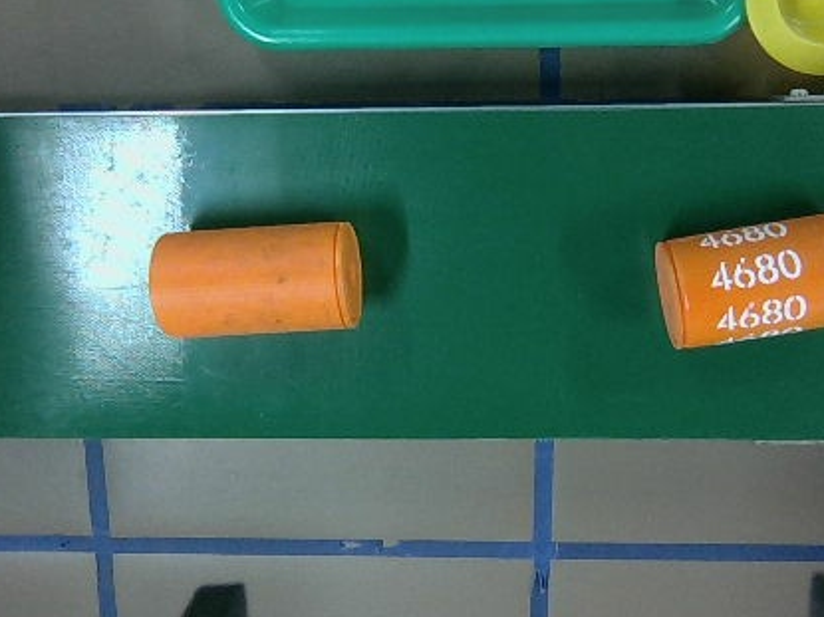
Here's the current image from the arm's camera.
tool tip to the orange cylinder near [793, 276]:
25.6 centimetres
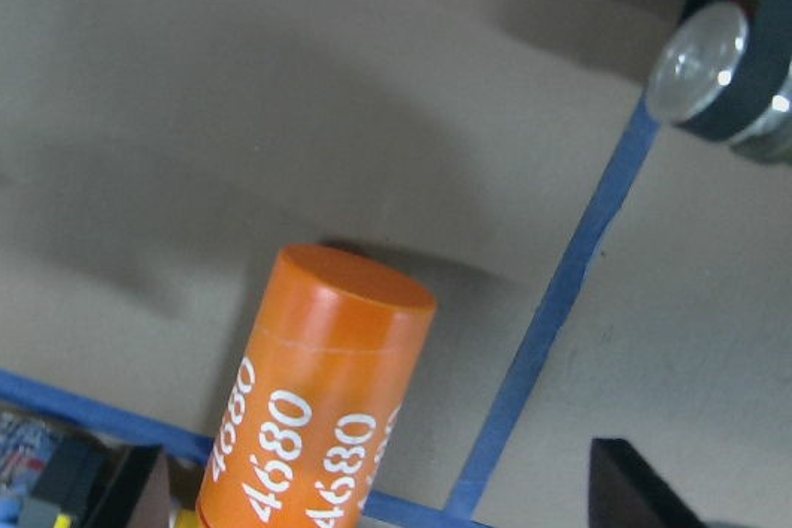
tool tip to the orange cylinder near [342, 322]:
3.5 centimetres
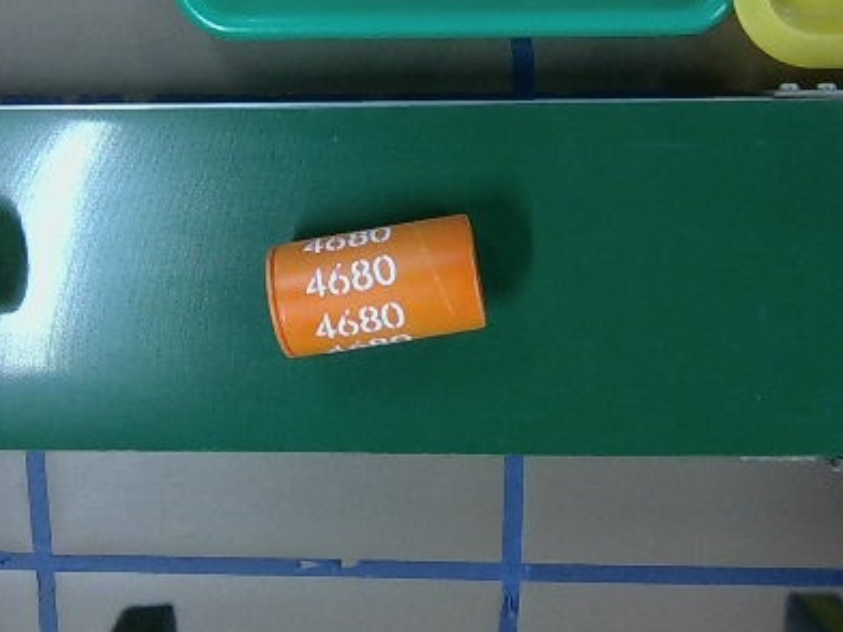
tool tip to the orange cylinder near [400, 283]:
22.7 centimetres
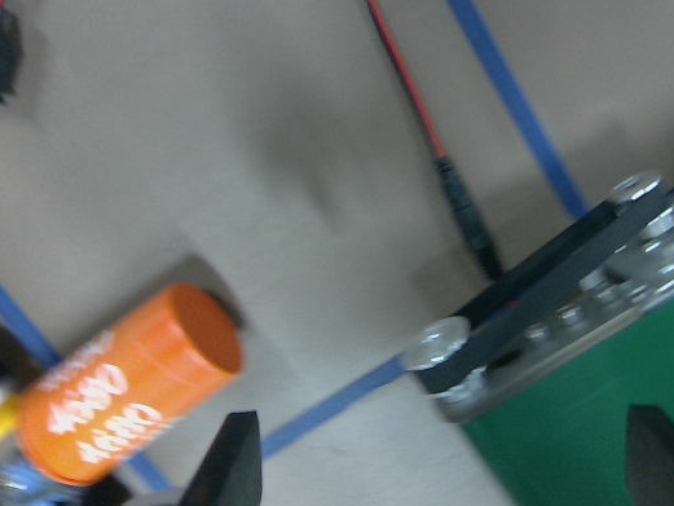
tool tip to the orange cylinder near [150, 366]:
12.7 centimetres
